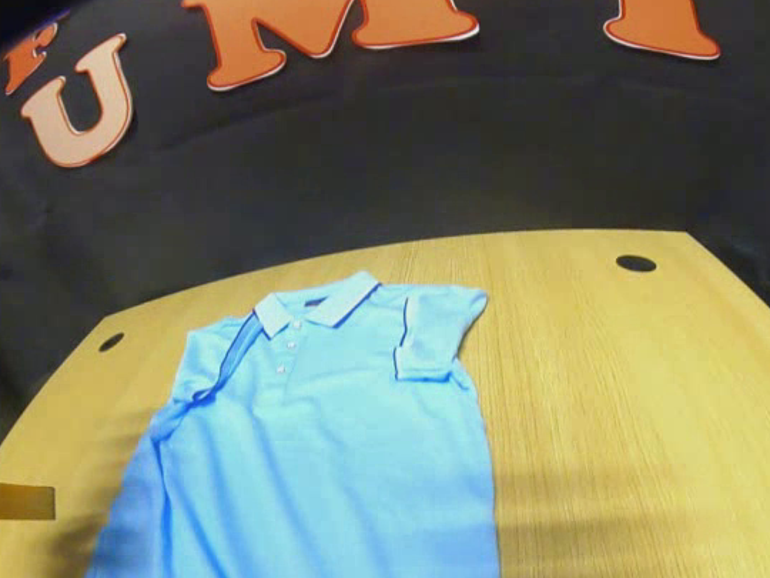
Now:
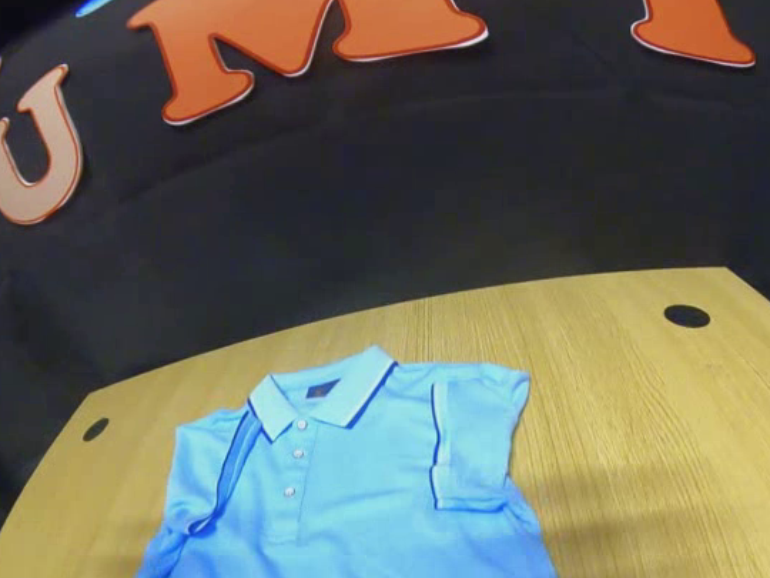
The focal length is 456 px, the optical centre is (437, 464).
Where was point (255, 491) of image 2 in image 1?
[252, 371]
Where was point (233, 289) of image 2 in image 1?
[248, 225]
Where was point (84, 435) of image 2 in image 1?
[100, 347]
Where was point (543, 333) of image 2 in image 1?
[508, 268]
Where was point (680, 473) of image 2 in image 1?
[601, 367]
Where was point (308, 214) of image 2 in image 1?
[320, 166]
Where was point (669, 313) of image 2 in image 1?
[621, 260]
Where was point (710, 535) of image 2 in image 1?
[620, 412]
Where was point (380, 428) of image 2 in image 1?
[360, 328]
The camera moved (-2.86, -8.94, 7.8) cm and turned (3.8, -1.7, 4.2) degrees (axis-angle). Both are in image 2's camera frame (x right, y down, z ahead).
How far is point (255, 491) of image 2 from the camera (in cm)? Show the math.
In image 1: (252, 371)
Lens distortion: too large to triangulate
Depth: about 37.3 cm
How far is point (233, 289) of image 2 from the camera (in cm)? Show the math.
In image 1: (248, 225)
Lens distortion: too large to triangulate
Depth: about 52.9 cm
